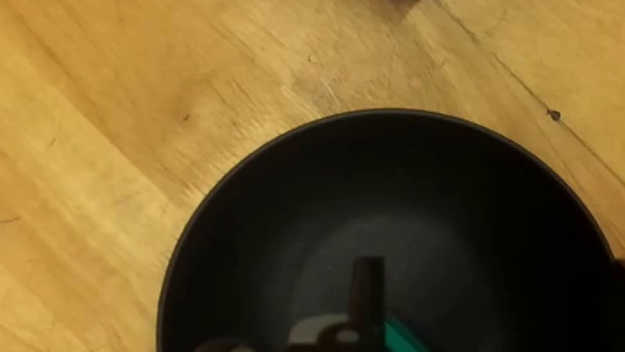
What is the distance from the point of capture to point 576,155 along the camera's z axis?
297 mm

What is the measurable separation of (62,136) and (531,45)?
222 millimetres

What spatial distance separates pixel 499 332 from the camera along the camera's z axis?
28.5cm

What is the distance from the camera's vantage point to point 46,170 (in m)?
0.327

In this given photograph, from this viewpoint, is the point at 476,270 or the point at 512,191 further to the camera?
the point at 476,270

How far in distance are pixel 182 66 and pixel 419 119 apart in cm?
12.6

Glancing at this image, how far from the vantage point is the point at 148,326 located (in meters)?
0.318

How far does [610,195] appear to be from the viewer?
11.56 inches

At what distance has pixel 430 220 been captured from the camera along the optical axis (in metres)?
0.293

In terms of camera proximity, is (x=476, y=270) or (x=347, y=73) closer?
(x=476, y=270)

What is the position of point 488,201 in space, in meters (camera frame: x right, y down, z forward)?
(0.074, 0.010, 0.274)

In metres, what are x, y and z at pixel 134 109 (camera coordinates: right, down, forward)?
(-0.082, -0.030, 0.324)

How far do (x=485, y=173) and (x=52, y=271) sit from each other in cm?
20.5

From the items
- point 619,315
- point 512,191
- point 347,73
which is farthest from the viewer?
point 347,73

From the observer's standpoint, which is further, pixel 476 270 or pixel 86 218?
pixel 86 218

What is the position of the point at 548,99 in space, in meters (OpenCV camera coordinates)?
(0.109, -0.035, 0.299)

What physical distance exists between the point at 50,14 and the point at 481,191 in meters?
0.216

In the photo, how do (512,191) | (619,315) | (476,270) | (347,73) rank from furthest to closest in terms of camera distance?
(347,73) → (476,270) → (512,191) → (619,315)

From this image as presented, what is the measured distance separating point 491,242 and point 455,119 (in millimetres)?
66

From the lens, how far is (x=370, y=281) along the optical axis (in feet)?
0.480

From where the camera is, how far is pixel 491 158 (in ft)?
0.838

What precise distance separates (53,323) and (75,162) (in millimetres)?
76

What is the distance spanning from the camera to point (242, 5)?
0.320 metres
